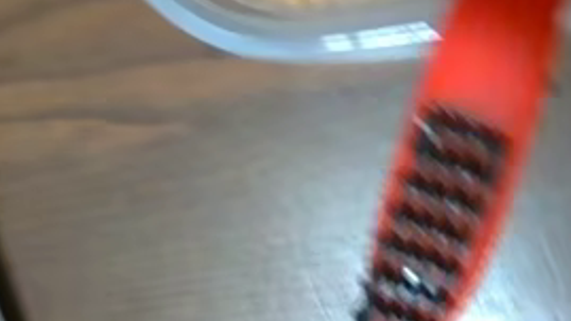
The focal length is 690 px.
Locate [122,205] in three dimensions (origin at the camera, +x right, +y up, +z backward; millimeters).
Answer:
(-59, -16, -249)

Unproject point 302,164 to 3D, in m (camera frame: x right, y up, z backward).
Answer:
(0.005, -0.001, -0.223)

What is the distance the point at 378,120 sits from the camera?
21.1 centimetres

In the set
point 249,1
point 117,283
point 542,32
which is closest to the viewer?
point 542,32

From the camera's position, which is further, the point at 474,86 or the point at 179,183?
the point at 179,183

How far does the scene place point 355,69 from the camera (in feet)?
0.680

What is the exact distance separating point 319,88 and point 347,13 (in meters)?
0.075

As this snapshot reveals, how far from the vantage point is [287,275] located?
0.238m

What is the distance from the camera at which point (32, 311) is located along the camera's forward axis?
0.278m

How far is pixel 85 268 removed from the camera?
10.38 inches

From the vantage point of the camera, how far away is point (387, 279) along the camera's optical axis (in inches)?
5.35

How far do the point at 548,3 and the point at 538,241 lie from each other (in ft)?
0.366

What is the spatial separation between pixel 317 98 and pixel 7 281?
15.2 centimetres

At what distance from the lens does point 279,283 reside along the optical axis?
24.1 cm

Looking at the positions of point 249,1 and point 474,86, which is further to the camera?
point 249,1

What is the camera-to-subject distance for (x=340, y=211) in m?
0.225

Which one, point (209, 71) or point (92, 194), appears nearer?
point (209, 71)

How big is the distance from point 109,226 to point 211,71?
75 millimetres

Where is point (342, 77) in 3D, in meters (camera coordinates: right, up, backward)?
(0.017, 0.025, -0.209)

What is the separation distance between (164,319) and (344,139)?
101 millimetres

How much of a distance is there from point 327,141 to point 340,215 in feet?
0.082

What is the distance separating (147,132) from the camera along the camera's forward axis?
23.5 cm

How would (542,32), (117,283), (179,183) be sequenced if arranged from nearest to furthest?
1. (542,32)
2. (179,183)
3. (117,283)
